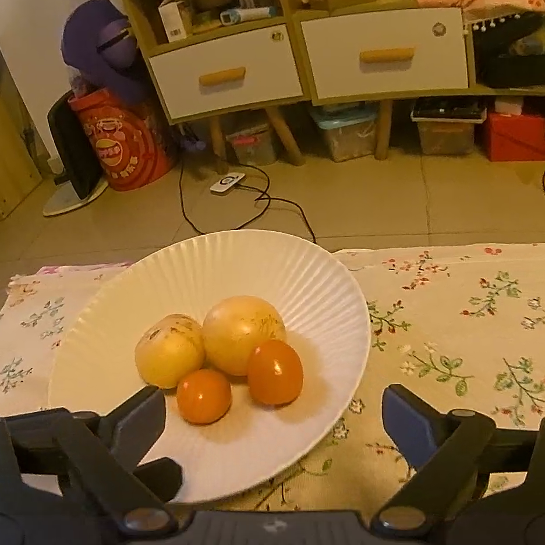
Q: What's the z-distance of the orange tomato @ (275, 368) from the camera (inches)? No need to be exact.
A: The estimated depth of the orange tomato @ (275, 368) from the camera is 9 in.
